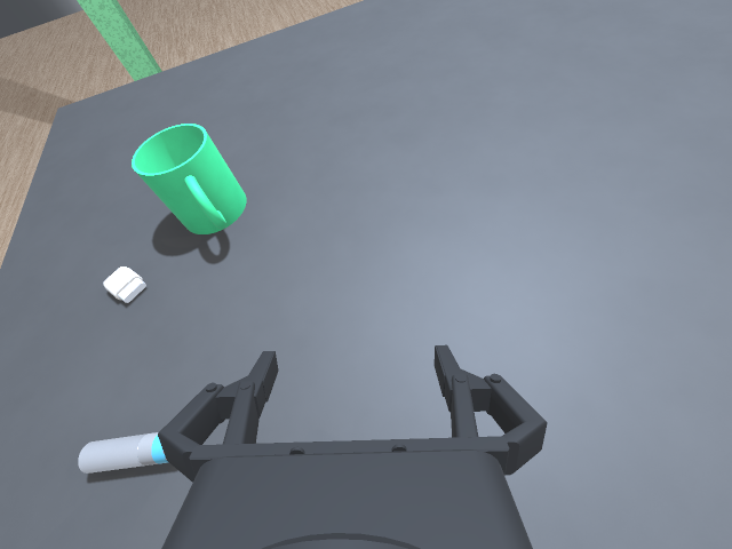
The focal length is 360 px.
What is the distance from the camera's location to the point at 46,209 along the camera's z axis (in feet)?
1.533

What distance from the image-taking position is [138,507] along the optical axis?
24.9cm

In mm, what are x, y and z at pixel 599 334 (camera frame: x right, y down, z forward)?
(167, 43, 257)

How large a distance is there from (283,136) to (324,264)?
0.221 metres

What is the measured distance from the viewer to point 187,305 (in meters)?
0.339

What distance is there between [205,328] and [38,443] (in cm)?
15.2

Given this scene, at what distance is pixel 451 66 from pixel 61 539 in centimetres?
60.9

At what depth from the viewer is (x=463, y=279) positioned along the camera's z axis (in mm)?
301

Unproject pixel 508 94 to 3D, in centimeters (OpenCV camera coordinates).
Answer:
(16.9, -21.4, 42.7)

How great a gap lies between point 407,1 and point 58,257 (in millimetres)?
649

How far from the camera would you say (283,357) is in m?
0.292

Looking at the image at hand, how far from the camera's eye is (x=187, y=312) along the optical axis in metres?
0.334

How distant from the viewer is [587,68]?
0.428 metres

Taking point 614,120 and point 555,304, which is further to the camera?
point 614,120

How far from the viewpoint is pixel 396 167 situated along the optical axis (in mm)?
392

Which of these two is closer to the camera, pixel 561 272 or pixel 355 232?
pixel 561 272
